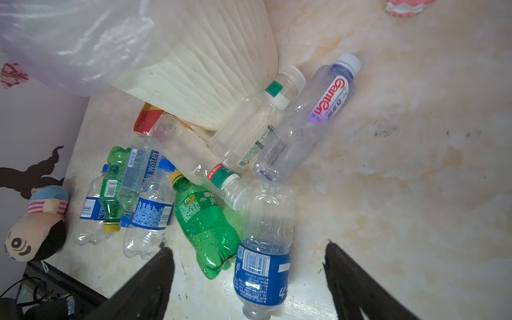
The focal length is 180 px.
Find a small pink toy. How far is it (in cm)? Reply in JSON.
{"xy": [402, 11], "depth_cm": 23.9}
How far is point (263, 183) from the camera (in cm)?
22.7
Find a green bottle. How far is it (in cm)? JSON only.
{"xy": [208, 231], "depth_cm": 24.1}
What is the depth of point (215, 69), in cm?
21.0
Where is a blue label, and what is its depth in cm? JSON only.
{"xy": [262, 271], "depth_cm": 19.0}
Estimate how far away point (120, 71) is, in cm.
15.8
